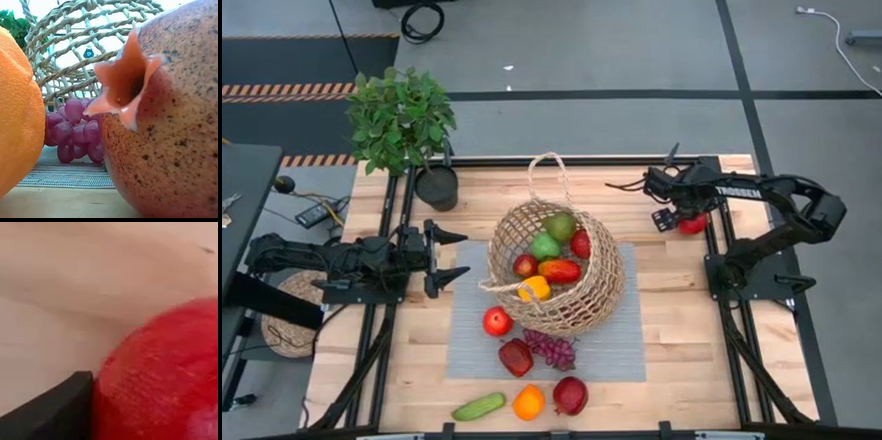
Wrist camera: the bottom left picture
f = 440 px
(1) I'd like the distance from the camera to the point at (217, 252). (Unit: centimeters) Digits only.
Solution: 13.5
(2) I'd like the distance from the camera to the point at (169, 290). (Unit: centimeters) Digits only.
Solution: 13.6
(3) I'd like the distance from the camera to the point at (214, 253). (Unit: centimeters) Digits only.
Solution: 13.5
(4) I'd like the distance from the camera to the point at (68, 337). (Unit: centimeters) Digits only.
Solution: 13.3
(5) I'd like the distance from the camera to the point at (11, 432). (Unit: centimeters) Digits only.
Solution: 7.8
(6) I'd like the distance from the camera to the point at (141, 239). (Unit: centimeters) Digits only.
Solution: 13.0
